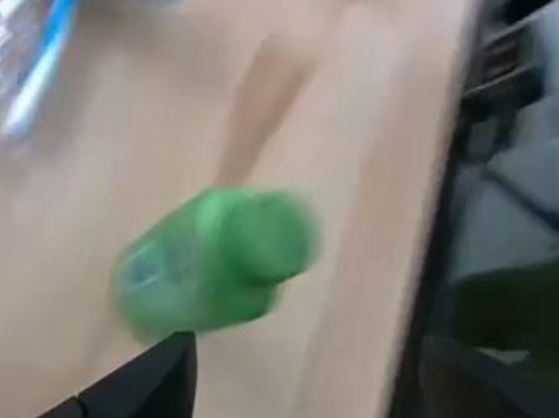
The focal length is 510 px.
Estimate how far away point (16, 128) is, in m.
0.19
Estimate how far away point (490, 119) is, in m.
0.31
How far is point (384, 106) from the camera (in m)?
0.29
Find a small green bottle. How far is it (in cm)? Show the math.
Pixel: (212, 264)
Opposite edges: (198, 196), (230, 326)
Size in pixels = sqrt((230 - 198)^2 + (326 - 196)^2) = 134 px
Physical size: about 3.7 cm
Distance = focal length * physical size / size in pixels = 510 * 3.7 / 134 = 14.1 cm
